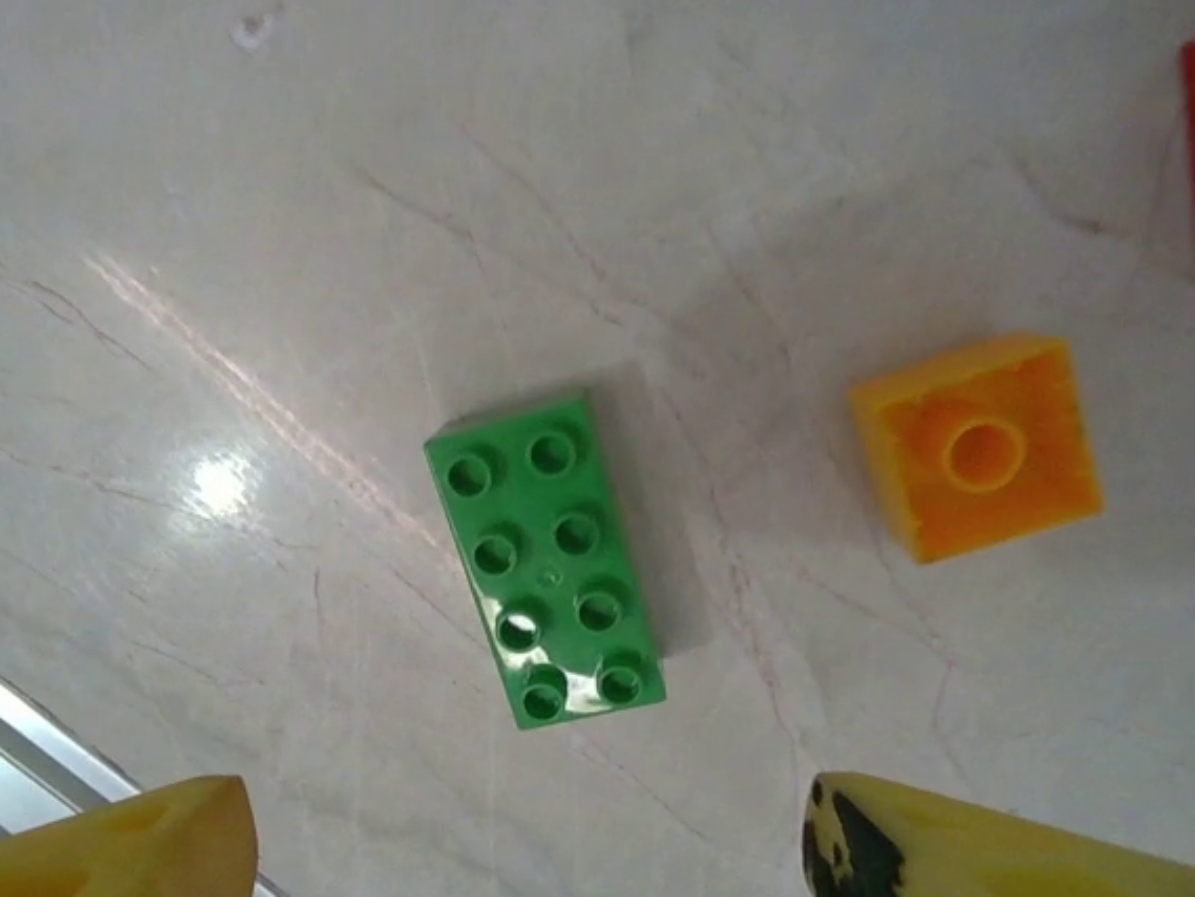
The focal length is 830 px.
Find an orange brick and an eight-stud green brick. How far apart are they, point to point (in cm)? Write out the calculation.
Orange brick: pixel (973, 446), depth: about 14.6 cm
Eight-stud green brick: pixel (544, 557), depth: about 16.0 cm
Offset in the image plane: about 7.8 cm
Depth offset = 16.0 - 14.6 = 1.4 cm
Distance = sqrt(offset in the image plane^2 + depth offset^2) = sqrt(7.8^2 + 1.4^2) = 7.9 cm
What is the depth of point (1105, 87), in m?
0.14
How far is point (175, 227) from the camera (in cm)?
16.9
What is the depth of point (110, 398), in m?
0.18
